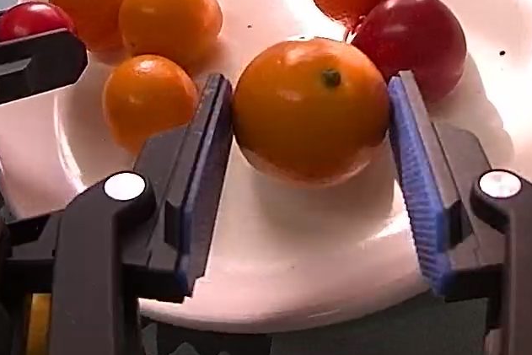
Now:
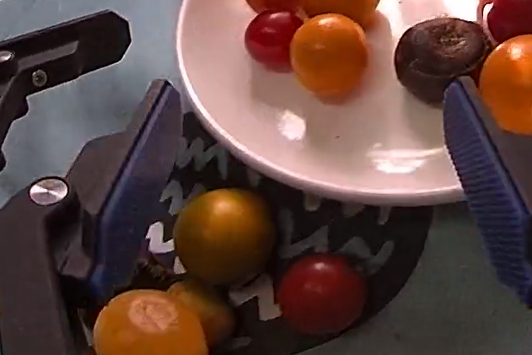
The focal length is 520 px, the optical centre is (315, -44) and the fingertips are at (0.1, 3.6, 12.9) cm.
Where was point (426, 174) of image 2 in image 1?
[266, 290]
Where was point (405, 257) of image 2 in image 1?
out of view
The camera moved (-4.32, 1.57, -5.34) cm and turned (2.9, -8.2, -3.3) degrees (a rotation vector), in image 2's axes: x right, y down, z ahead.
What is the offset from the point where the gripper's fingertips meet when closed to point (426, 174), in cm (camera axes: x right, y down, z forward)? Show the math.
Match in image 1: (266, 290)
Lens distortion: too large to triangulate
Depth by eye ≈ 18.2 cm
Right of the camera ≈ 4.2 cm
Down from the camera ≈ 8.2 cm
Offset = (right, down, depth) - fingertips = (4.2, 8.2, 18.2) - (0.1, 3.6, 12.9) = (4.1, 4.6, 5.3) cm
Would closing now pinch that exact spot? no
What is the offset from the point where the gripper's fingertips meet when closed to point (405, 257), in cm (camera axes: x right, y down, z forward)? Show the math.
Match in image 1: out of view, so can't triangulate
Depth by eye ≈ 16.3 cm
Right of the camera ≈ 3.3 cm
Down from the camera ≈ 10.9 cm
Offset = (right, down, depth) - fingertips = (3.3, 10.9, 16.3) - (0.1, 3.6, 12.9) = (3.2, 7.3, 3.4) cm
Would closing now pinch that exact spot? no
